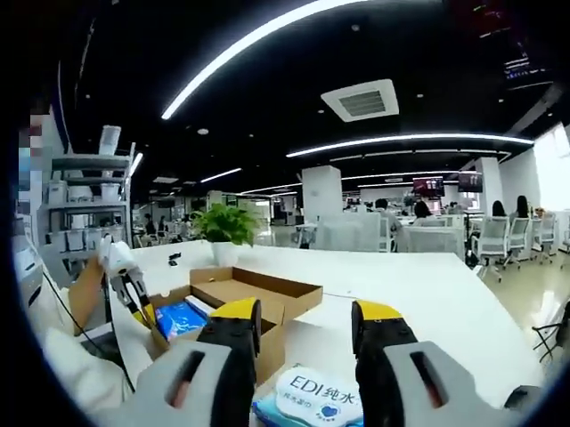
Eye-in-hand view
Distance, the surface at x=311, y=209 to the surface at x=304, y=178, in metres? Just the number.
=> 1.02
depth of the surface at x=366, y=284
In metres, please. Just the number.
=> 0.60
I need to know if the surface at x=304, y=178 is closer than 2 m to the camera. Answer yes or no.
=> no
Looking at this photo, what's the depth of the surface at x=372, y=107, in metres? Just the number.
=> 2.23
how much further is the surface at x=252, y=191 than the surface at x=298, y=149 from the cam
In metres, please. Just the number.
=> 1.26
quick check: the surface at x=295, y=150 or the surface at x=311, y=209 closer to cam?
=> surface at x=295, y=150
